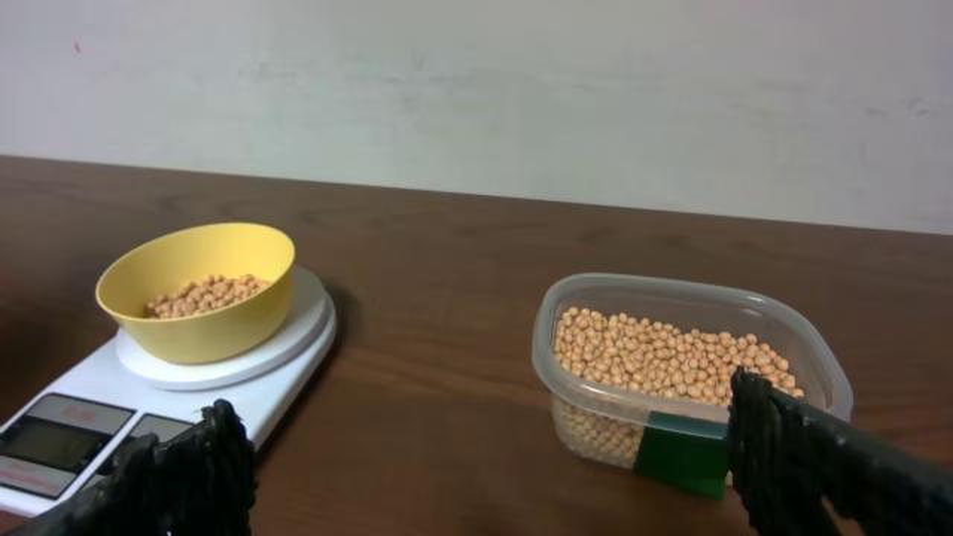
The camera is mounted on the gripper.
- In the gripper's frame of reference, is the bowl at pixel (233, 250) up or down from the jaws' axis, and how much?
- 7.1 centimeters down
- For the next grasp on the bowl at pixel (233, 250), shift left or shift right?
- left
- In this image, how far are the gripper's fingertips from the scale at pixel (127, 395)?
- 30.3 centimeters
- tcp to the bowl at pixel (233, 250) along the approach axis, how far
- 26.5 centimeters
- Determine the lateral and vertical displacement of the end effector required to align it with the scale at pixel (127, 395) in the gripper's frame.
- 21.8 centimeters left, 12.8 centimeters down
